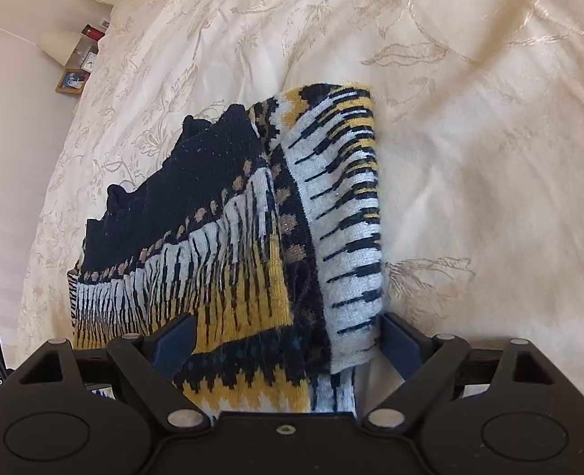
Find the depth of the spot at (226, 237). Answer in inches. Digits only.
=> 8.3
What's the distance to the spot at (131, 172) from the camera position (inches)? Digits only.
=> 14.9
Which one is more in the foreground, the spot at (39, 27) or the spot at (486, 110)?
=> spot at (486, 110)
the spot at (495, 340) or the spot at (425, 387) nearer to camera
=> spot at (425, 387)
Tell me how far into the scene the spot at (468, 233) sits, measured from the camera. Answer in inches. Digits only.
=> 5.0
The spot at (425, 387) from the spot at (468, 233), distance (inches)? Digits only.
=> 3.2
